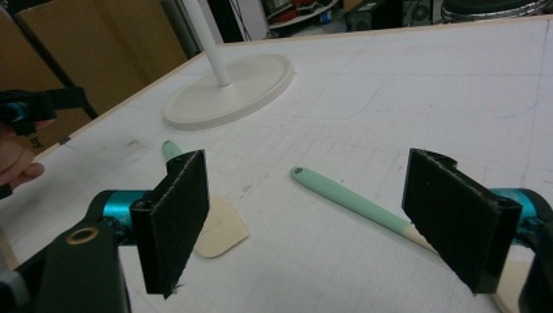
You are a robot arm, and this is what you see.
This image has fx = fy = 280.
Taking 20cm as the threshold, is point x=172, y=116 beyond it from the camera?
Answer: yes
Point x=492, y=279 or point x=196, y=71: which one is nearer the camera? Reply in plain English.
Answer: Measured from the camera, the closer of point x=492, y=279 and point x=196, y=71 is point x=492, y=279.
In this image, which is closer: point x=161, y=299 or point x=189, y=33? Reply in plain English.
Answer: Of point x=161, y=299 and point x=189, y=33, nearest the camera position is point x=161, y=299.
